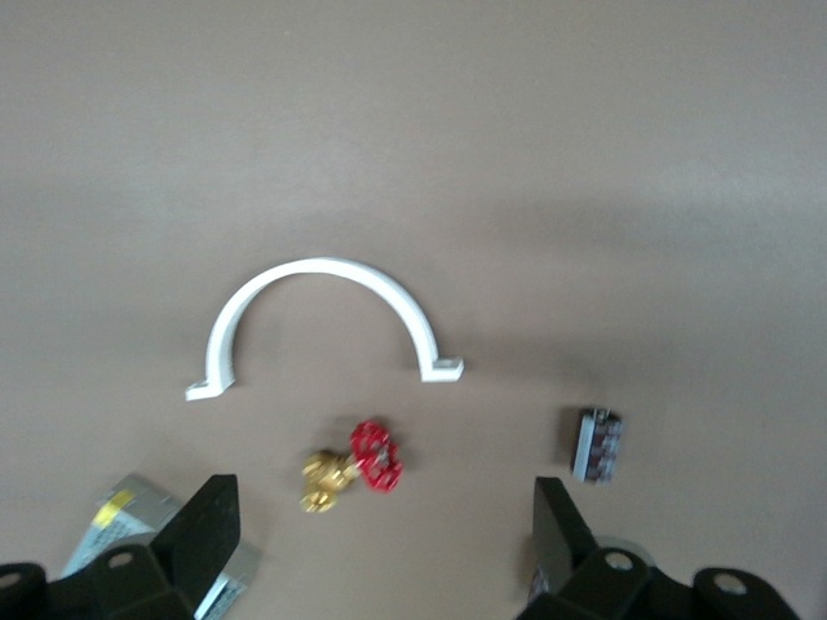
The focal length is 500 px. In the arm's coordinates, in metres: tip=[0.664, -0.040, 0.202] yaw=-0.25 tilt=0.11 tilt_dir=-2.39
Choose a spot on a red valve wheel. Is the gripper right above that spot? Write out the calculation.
Red valve wheel: pixel (375, 451)
Spot straight below the gripper: (418, 358)
Offset right in the image ~ -0.030 m
Offset up in the image ~ -0.064 m
Image right, in the arm's axes = (cos(yaw), sin(yaw)) = (cos(-0.25), sin(-0.25)) = (0.969, -0.247)
Image up, in the arm's axes = (-sin(yaw), cos(yaw)) = (0.247, 0.969)
Move = offset right * image right + offset up * image up = -0.030 * (0.969, -0.247) + (-0.064) * (0.247, 0.969) = (-0.045, -0.055) m
New position = tip + move = (0.664, -0.040) + (-0.045, -0.055) = (0.619, -0.095) m
Length of the move = sqrt((-0.045)**2 + (-0.055)**2) = 0.071 m
Lined up (within 0.02 m)? 0.071 >= 0.02, so no
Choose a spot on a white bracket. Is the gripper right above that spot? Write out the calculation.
White bracket: pixel (437, 368)
Spot straight below the gripper: (418, 358)
Offset right in the image ~ 0.013 m
Offset up in the image ~ -0.008 m
Image right, in the arm's axes = (cos(yaw), sin(yaw)) = (cos(-0.25), sin(-0.25)) = (0.969, -0.247)
Image up, in the arm's axes = (-sin(yaw), cos(yaw)) = (0.247, 0.969)
Move = offset right * image right + offset up * image up = 0.013 * (0.969, -0.247) + (-0.008) * (0.247, 0.969) = (0.011, -0.011) m
New position = tip + move = (0.664, -0.040) + (0.011, -0.011) = (0.675, -0.051) m
Length of the move = sqrt(0.011**2 + (-0.011)**2) = 0.016 m
Lined up (within 0.02 m)? 0.016 < 0.02, so yes
